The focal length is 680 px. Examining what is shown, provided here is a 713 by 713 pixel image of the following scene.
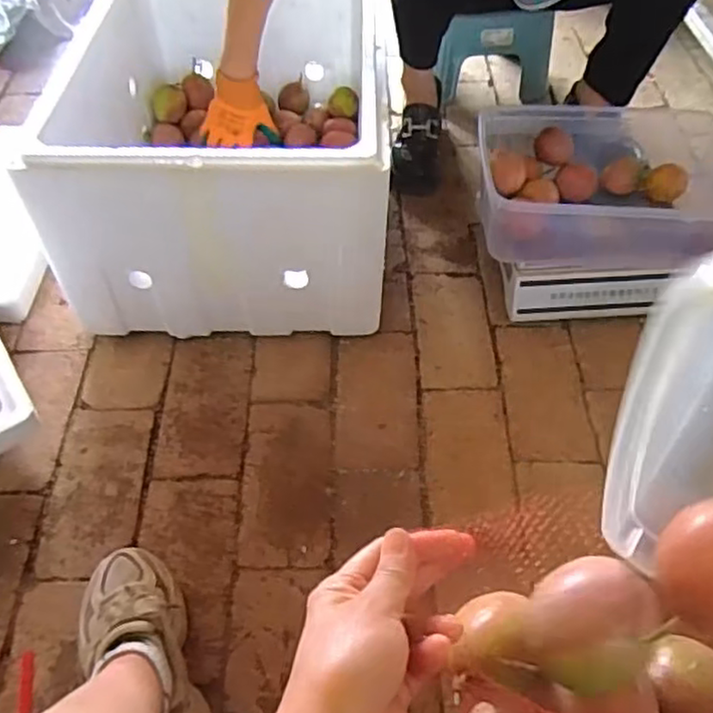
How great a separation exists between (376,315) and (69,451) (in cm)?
45.5

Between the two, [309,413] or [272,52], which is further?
[272,52]

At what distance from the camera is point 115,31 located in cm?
103.0

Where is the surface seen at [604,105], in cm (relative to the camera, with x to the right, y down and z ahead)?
(45.0, -45.6, 121.1)

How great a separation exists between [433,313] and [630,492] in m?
0.739

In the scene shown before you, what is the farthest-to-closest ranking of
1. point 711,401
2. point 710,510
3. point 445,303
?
point 445,303 → point 711,401 → point 710,510

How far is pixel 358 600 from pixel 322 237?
2.000 feet

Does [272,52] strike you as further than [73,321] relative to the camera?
Yes

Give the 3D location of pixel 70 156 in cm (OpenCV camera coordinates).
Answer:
(-33.4, -23.4, 79.2)

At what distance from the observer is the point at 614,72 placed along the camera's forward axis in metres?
1.157

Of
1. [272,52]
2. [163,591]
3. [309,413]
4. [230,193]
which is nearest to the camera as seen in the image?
[163,591]

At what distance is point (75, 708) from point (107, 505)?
38.7 centimetres

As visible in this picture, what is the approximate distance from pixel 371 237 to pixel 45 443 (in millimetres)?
510

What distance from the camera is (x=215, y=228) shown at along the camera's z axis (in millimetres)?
877

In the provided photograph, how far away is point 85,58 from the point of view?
947mm

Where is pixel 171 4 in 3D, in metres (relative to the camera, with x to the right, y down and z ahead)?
(-0.318, -0.607, 1.154)

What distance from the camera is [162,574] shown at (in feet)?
2.538

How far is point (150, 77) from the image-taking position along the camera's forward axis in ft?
3.858

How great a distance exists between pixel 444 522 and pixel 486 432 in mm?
142

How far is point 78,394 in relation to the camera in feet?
3.192

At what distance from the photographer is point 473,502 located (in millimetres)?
859

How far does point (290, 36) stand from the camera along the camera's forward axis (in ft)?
3.954

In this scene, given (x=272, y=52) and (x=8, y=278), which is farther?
(x=272, y=52)
